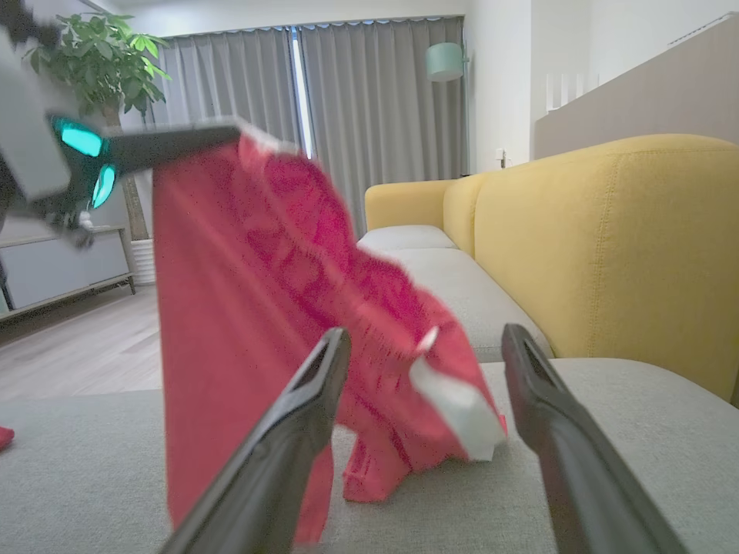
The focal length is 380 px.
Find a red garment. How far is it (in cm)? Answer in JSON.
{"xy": [268, 278], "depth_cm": 23.0}
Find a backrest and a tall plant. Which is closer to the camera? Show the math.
Backrest: at (620, 224), depth ≈ 58.9 cm
Tall plant: at (100, 62), depth ≈ 246.1 cm
Compare the depths: 58.9 < 246.1
Answer: backrest
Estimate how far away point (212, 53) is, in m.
3.279
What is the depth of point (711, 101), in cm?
72.6
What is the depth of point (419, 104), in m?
3.458
